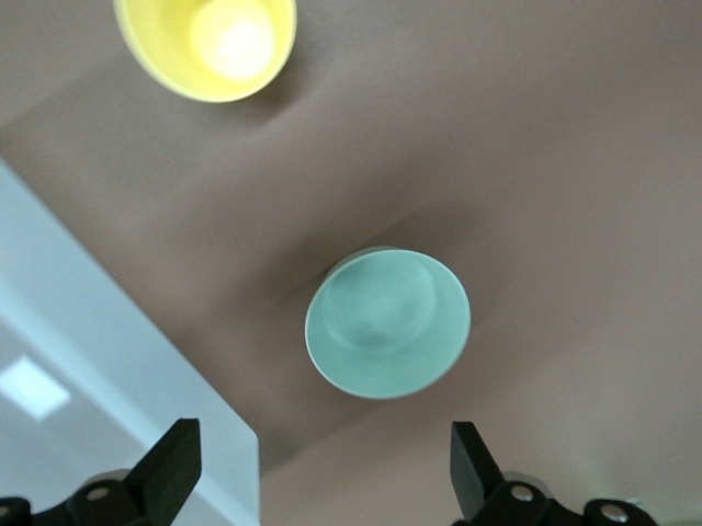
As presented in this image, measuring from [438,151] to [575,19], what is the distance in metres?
0.119

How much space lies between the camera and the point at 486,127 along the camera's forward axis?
0.292 meters

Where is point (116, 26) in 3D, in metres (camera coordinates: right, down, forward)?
(-0.139, -0.141, 0.246)

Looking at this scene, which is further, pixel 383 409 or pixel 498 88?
pixel 383 409

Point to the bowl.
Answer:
(388,322)

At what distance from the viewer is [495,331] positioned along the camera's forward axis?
1.165 feet

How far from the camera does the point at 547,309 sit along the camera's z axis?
1.155 ft

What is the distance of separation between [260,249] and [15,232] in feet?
0.464

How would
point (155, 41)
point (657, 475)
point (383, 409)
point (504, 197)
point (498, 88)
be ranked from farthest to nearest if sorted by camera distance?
point (657, 475) > point (383, 409) > point (504, 197) > point (498, 88) > point (155, 41)

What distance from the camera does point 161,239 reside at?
0.295 metres

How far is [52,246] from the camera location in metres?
0.261

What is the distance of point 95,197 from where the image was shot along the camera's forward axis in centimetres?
28.0

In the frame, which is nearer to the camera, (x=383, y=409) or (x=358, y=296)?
(x=358, y=296)

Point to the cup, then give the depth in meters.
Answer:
(205, 45), 0.250 meters

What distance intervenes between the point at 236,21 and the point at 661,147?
308 mm

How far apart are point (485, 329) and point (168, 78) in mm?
287

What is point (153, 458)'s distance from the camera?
0.395 ft

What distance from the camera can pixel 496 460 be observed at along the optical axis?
16.13 inches

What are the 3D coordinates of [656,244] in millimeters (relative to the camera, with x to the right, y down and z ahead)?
(244, -18, 340)
